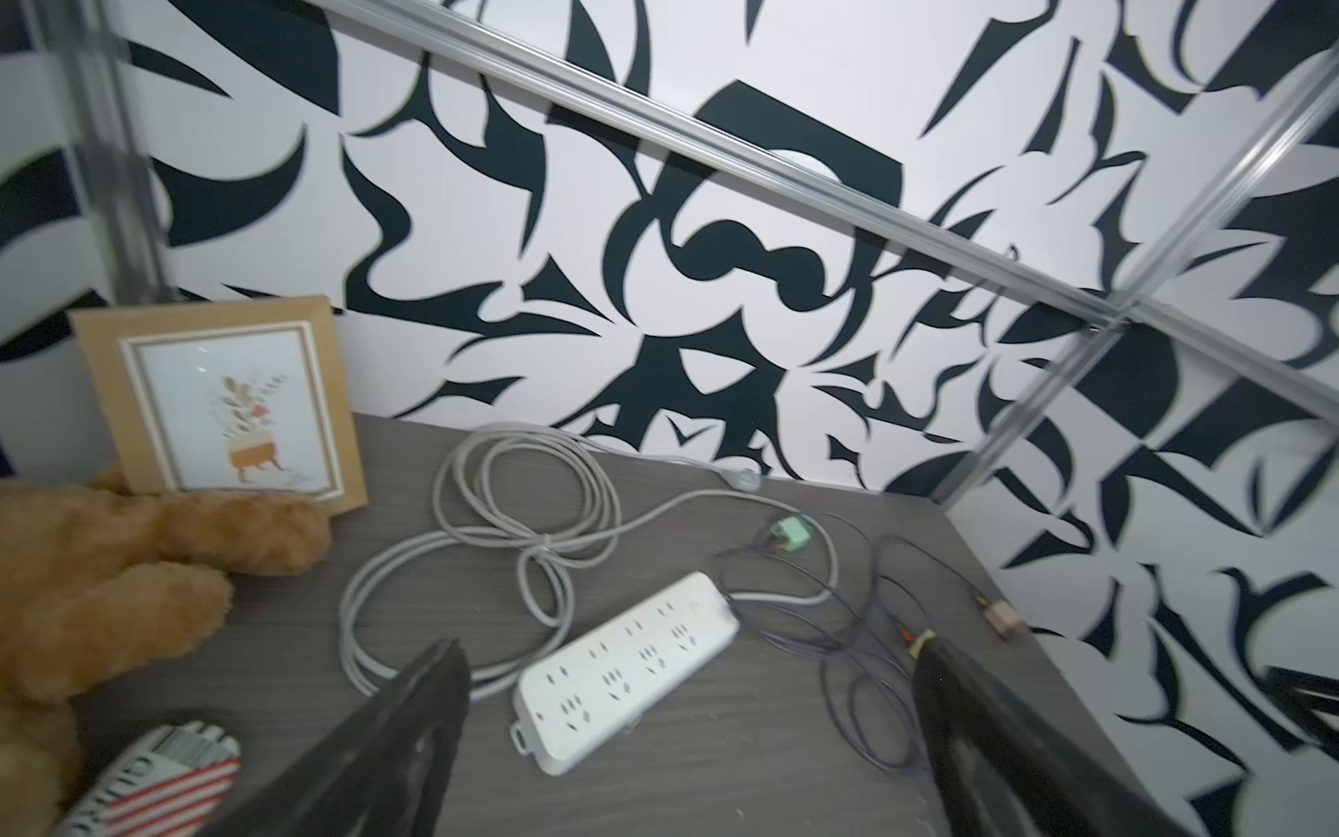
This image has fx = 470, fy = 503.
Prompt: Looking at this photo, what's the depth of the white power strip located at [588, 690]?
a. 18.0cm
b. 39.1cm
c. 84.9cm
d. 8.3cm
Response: b. 39.1cm

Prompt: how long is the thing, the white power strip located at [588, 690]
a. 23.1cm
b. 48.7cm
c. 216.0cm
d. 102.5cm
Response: a. 23.1cm

